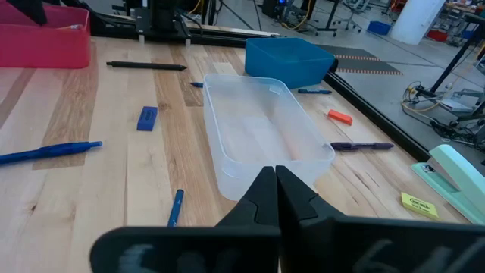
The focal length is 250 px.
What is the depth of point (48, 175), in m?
0.250
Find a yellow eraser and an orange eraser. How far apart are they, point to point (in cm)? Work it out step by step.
Yellow eraser: at (413, 204), depth ≈ 32.2 cm
Orange eraser: at (336, 114), depth ≈ 47.0 cm
Gap in the image plane ≈ 14.0 cm
Depth gap = 47.0 - 32.2 = 14.8 cm
Total distance = √(gap in the image plane² + depth gap²) = √(14.0² + 14.8²) = 20.4 cm
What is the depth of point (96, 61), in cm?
45.4
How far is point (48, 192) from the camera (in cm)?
23.6
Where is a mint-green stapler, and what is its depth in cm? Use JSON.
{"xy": [449, 173], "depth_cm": 34.9}
